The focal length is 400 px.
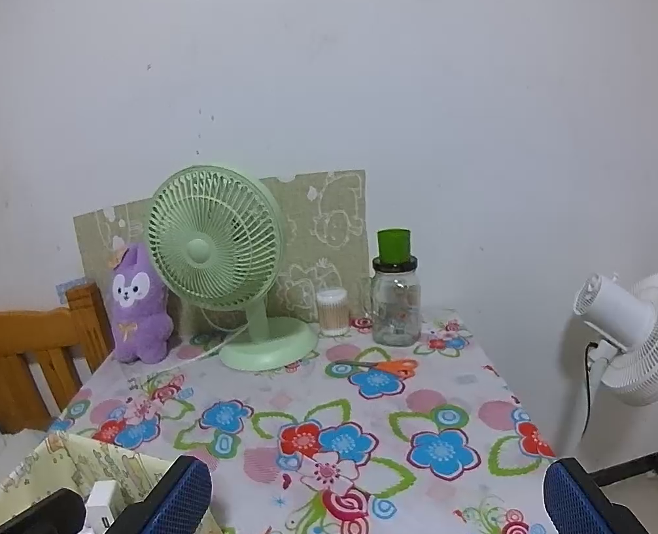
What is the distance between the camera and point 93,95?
2.154 ft

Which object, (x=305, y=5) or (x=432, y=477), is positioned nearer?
(x=432, y=477)

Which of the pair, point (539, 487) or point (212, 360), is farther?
point (212, 360)

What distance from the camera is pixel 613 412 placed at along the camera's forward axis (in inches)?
34.50

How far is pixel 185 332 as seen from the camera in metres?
0.79

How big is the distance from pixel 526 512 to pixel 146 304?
2.179 feet

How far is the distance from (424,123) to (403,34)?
17.9 centimetres

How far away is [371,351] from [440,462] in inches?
10.77

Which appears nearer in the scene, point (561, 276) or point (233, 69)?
point (233, 69)

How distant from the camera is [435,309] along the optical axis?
78.3 cm

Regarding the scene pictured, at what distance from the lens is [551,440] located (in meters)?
0.89

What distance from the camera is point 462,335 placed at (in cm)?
66.0

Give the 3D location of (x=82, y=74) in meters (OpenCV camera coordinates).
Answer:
(-0.503, -0.417, 0.641)

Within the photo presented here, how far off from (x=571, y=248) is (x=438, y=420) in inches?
21.20

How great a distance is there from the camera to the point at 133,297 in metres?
0.67

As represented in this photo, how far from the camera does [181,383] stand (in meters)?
0.60

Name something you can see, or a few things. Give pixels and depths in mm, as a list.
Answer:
- charger [102, 503]: 262 mm
- box [53, 467]: 314 mm

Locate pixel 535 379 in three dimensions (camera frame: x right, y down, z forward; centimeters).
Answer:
(48.6, 25.2, 83.2)
